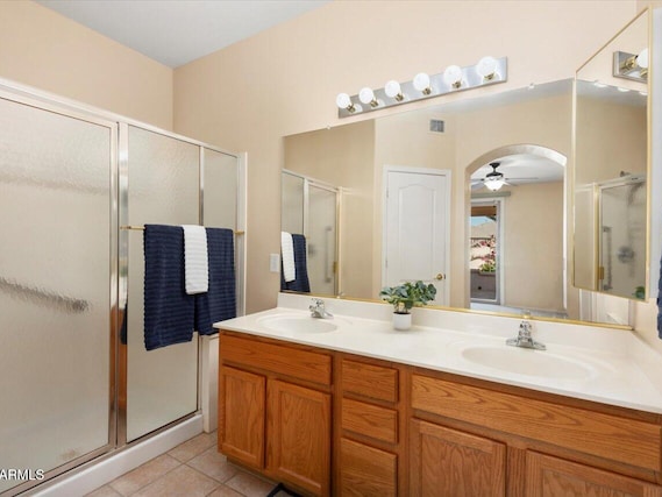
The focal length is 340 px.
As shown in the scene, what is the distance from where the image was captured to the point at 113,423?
1854 millimetres

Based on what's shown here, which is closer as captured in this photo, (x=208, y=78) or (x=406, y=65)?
(x=406, y=65)

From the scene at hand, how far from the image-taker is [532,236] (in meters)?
1.53

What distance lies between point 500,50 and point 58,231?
2289 millimetres

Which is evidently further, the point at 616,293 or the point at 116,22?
the point at 116,22

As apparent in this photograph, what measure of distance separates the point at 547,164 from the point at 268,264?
170 cm

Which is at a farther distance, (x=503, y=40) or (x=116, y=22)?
(x=116, y=22)

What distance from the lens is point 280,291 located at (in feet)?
7.38

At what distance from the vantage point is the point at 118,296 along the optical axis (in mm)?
1867

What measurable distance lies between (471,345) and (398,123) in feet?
3.88

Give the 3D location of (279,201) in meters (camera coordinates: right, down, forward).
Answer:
(-0.34, -0.31, 2.26)

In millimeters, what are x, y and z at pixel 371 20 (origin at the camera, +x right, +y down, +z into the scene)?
(232, -1296, 1905)

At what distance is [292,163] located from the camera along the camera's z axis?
2200mm

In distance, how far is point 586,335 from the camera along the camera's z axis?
137 cm

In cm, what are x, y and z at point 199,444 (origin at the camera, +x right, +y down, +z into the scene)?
(-83, 124, 213)

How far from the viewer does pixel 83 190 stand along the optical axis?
1.74 meters

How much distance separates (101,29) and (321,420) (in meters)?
2.86

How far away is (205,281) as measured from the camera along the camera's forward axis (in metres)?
2.04

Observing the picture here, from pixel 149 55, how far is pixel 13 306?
209cm

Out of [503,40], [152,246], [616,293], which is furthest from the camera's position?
[152,246]

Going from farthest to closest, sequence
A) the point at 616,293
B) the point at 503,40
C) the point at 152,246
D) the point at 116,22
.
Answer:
the point at 116,22, the point at 152,246, the point at 503,40, the point at 616,293

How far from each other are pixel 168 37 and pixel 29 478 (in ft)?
8.92

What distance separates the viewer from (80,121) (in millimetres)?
1698
